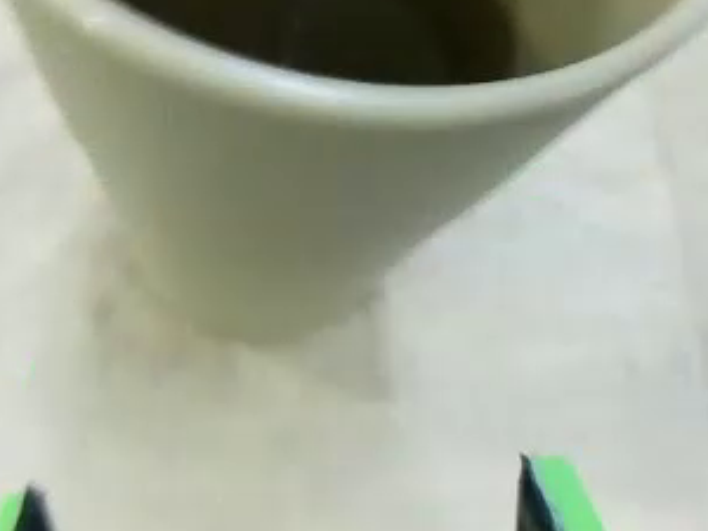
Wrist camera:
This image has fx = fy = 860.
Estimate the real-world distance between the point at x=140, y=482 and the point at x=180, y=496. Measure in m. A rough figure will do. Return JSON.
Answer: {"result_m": 0.01}
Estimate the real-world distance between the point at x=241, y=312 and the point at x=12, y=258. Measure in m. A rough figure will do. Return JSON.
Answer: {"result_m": 0.08}
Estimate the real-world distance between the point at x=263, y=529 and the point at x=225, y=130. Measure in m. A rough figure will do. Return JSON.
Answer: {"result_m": 0.16}
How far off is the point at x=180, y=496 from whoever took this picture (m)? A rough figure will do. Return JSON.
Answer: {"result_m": 0.21}
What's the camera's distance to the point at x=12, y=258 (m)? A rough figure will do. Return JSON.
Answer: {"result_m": 0.22}
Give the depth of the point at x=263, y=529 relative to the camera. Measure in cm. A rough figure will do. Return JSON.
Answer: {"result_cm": 21}
